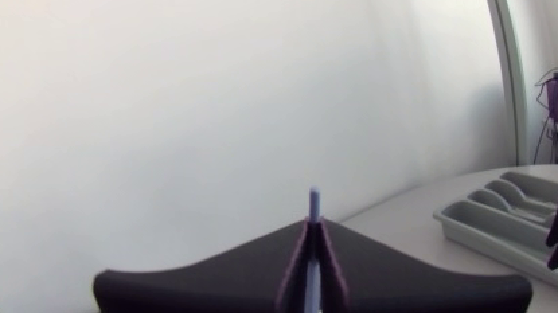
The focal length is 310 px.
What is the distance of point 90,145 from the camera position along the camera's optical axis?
545mm

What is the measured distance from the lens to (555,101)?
89.9cm

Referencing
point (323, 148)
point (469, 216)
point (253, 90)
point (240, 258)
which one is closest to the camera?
point (240, 258)

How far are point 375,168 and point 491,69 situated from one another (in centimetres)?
72.8

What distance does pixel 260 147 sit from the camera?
2.233 ft

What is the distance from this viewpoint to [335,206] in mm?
765

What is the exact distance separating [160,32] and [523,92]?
3.199 ft

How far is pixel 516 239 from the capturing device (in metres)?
0.414

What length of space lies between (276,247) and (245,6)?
0.671 m

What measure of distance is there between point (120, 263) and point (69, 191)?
0.629 feet

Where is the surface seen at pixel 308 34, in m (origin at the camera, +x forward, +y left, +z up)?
(0.692, -0.067, 0.295)

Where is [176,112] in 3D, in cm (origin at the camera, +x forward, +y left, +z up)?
(60.7, 21.4, 9.1)

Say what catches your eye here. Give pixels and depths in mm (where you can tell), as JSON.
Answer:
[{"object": "thin pale utensil", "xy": [313, 273]}, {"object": "tray", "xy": [502, 222], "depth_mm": 447}]

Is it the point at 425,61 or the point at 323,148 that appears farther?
the point at 425,61

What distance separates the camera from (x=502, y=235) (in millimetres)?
448

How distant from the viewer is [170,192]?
0.617 meters

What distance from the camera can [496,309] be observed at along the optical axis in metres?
0.035

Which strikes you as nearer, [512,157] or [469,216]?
[469,216]
